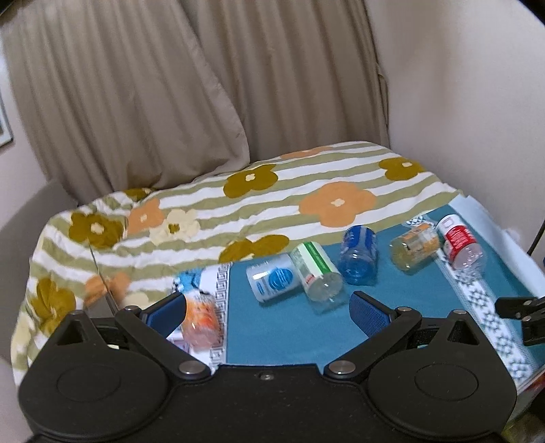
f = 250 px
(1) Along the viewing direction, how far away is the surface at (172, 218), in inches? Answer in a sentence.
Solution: The range from the camera to the surface at (172, 218) is 43.2 in.
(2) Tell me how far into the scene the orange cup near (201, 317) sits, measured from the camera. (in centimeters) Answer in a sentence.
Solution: Relative to the camera, the orange cup near (201, 317) sits at a depth of 35.3 cm.
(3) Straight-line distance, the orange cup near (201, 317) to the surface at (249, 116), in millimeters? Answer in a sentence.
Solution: Measured point to point, the orange cup near (201, 317) and the surface at (249, 116) are 1246 mm apart.
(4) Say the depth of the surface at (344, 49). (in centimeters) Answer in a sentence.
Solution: From where the picture was taken, the surface at (344, 49) is about 109.8 cm away.
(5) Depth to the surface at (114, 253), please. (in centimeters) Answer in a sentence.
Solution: The surface at (114, 253) lies at roughly 97.8 cm from the camera.
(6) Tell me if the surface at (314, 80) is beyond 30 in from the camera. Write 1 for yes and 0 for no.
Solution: 1
